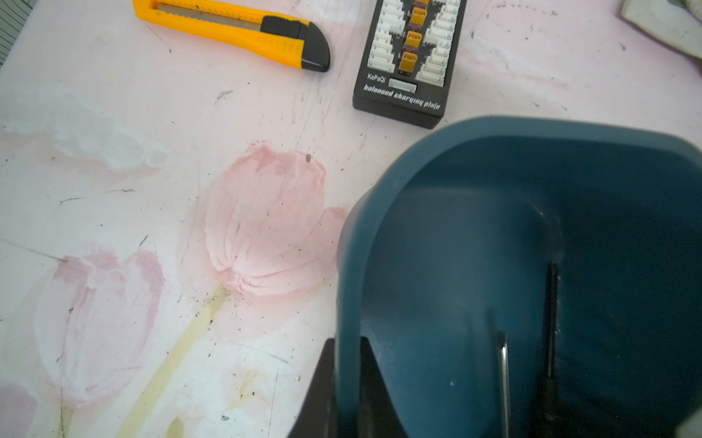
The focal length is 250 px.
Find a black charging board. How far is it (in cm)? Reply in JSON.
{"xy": [413, 104], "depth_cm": 17.7}
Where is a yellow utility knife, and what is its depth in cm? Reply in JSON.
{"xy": [279, 37], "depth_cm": 18.5}
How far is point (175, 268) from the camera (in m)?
0.18
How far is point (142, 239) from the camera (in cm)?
18.0
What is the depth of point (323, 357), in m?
0.08
